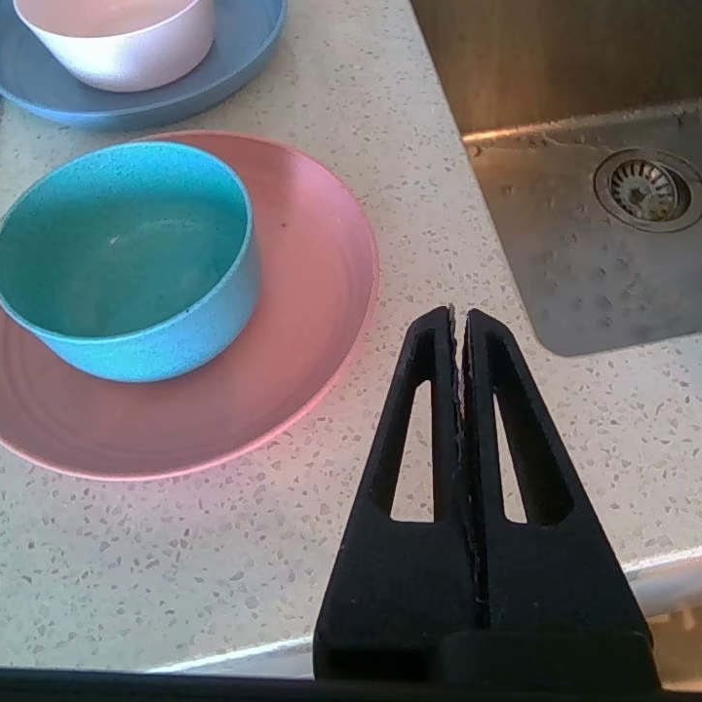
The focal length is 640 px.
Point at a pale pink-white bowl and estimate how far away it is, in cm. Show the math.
Pixel: (130, 45)
Opposite edges: (46, 46), (211, 46)
Apparent size = 211 - 46 = 165 px
Actual size ~ 9.6 cm
Distance = focal length * actual size / apparent size = 640 * 9.6 / 165 = 37.2 cm
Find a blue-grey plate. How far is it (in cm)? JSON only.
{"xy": [30, 79], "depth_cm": 39.4}
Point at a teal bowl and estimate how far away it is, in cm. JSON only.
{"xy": [126, 271], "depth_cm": 32.6}
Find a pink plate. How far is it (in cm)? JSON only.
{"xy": [103, 430], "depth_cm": 29.3}
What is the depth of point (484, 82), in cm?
64.7
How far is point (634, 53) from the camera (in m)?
0.65
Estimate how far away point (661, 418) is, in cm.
29.5
